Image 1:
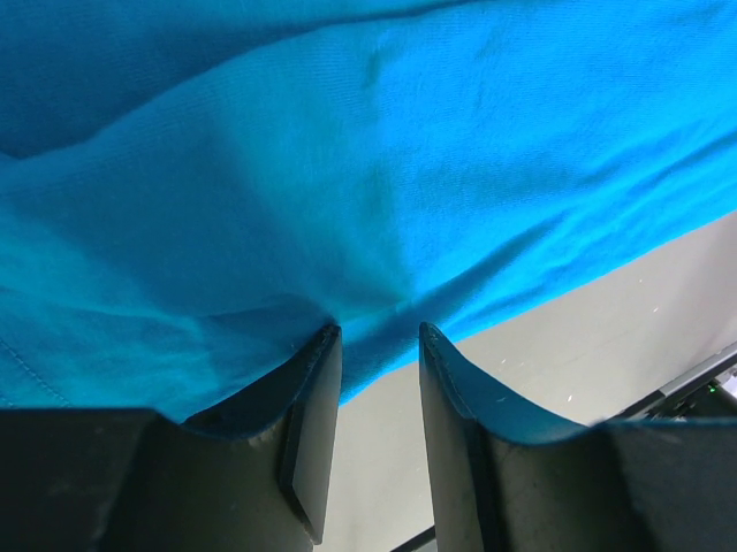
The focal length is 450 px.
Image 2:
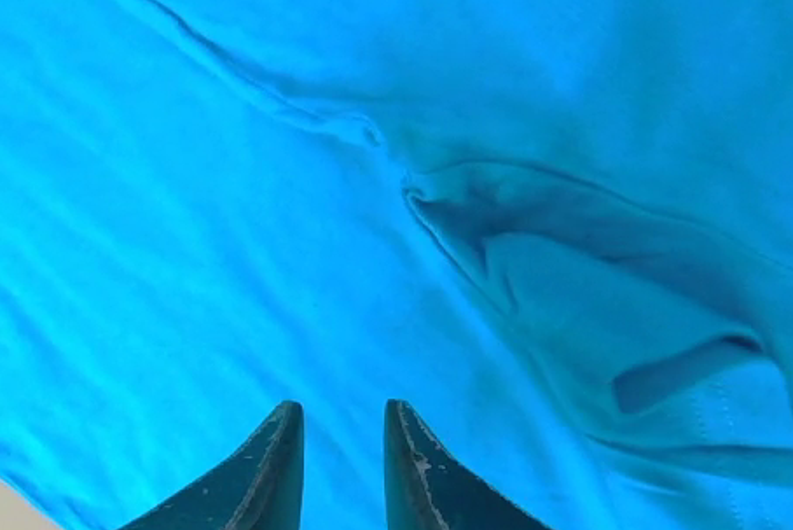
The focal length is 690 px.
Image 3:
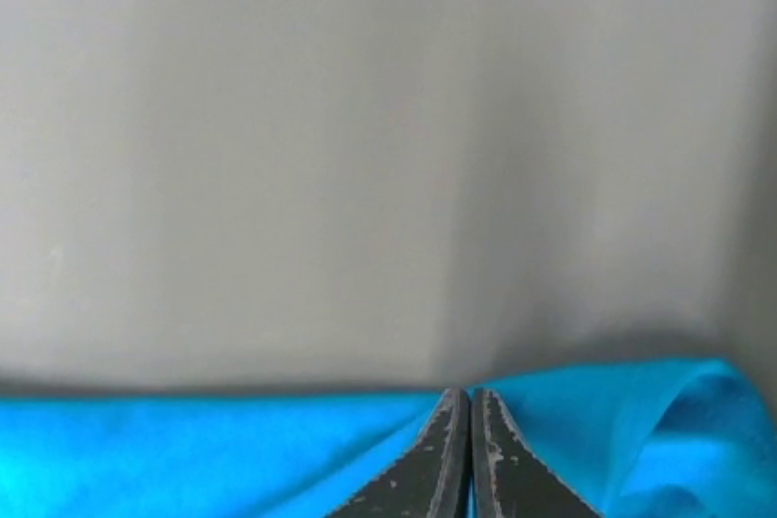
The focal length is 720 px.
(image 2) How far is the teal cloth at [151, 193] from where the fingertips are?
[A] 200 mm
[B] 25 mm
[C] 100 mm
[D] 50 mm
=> [C]
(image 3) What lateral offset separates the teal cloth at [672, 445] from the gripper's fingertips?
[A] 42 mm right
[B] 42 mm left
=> [A]
